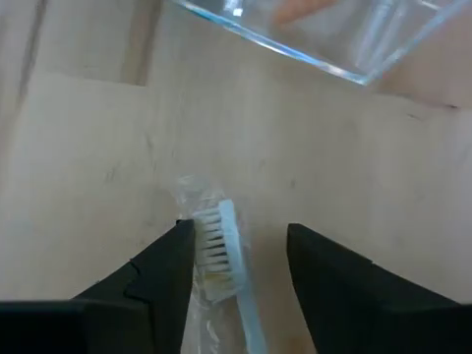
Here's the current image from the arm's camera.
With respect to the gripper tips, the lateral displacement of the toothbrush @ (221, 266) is 7 millimeters left.
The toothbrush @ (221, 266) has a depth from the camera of 108 millimeters.
